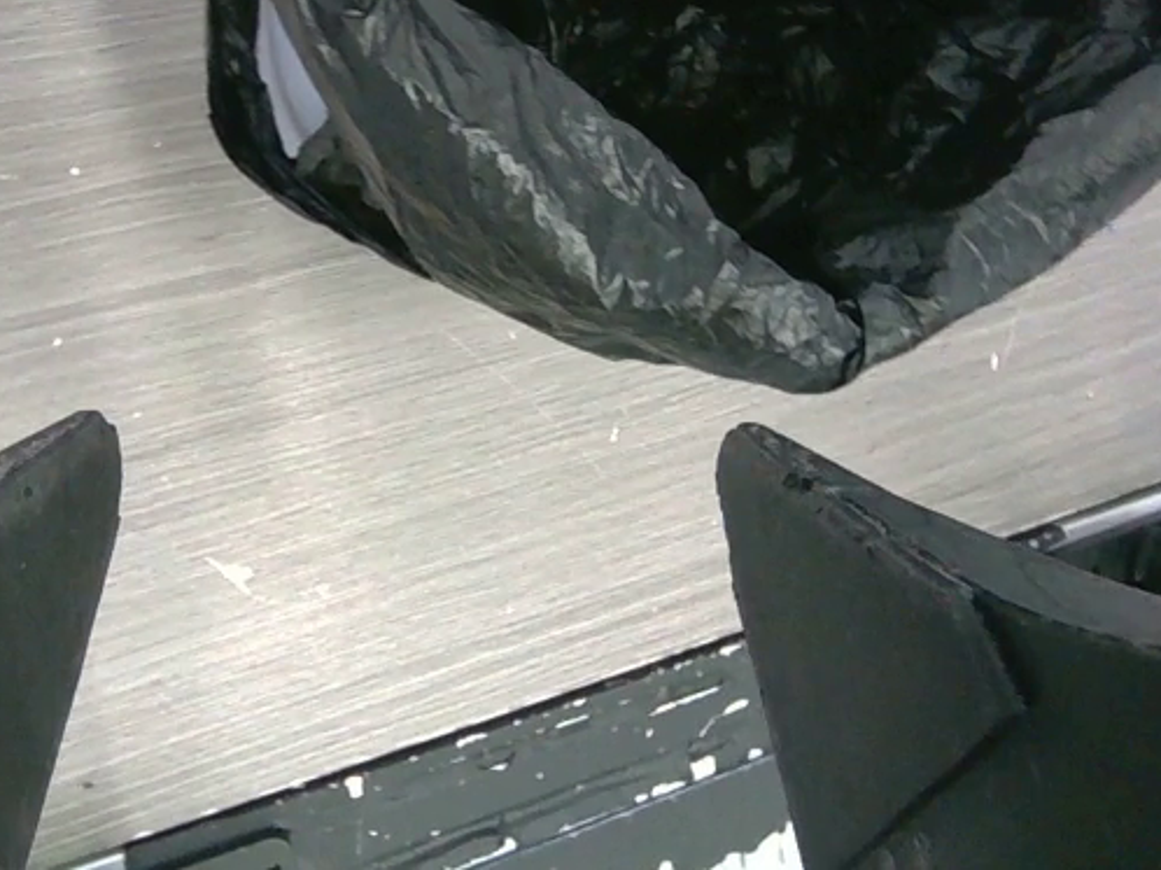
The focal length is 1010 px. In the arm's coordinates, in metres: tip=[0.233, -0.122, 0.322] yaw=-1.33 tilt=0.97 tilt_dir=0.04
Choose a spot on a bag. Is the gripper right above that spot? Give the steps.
Bag: pixel (658, 54)
Spot straight below the gripper: (236, 404)
Offset right in the picture ≈ 0.161 m
Offset up in the picture ≈ 0.143 m
Picture right, in the arm's axes = (cos(yaw), sin(yaw)) = (cos(-1.33), sin(-1.33)) = (0.238, -0.971)
Picture up, in the arm's axes = (-sin(yaw), cos(yaw)) = (0.971, 0.238)
Move = offset right × picture right + offset up × picture up = 0.161 × (0.238, -0.971) + 0.143 × (0.971, 0.238) = (0.177, -0.122) m
Goal = tip + move = (0.233, -0.122) + (0.177, -0.122) = (0.410, -0.244) m
Length of the move = √(0.177² + (-0.122)²) = 0.215 m
Lined up (within 0.02 m)? 0.215 ≥ 0.02, so no
